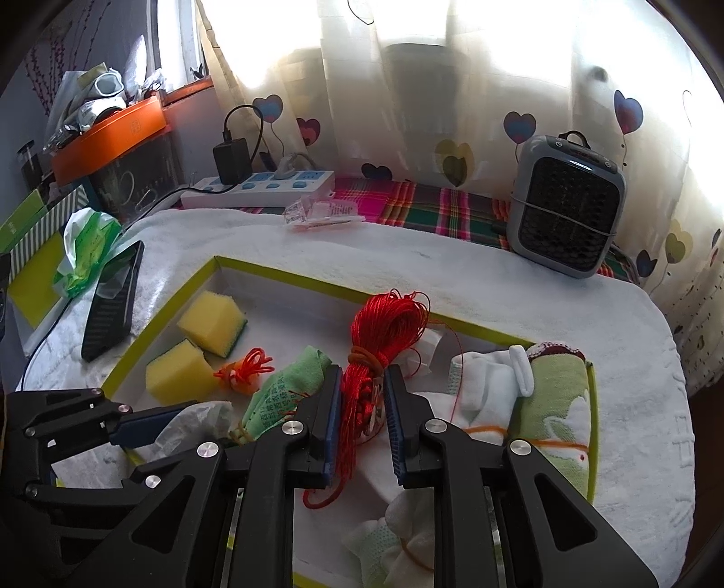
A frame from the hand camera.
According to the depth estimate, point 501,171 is 31.1 cm from the camera.
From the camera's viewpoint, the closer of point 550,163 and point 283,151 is point 550,163.
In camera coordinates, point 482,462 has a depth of 6.5 cm.
